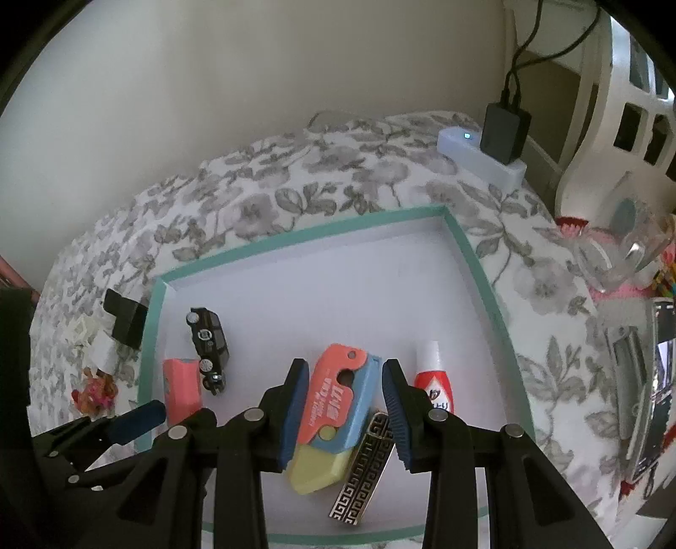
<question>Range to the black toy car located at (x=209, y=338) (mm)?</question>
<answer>~179mm.</answer>
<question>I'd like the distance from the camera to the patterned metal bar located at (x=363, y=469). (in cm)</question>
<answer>~13.2cm.</answer>
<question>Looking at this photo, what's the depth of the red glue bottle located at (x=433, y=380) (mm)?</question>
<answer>~147mm.</answer>
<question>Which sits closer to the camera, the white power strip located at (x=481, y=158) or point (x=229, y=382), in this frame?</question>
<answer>Point (x=229, y=382).</answer>
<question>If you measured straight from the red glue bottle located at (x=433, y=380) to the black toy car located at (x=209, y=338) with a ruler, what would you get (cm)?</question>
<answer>~16.2cm.</answer>
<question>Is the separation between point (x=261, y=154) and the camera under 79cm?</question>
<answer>Yes.</answer>
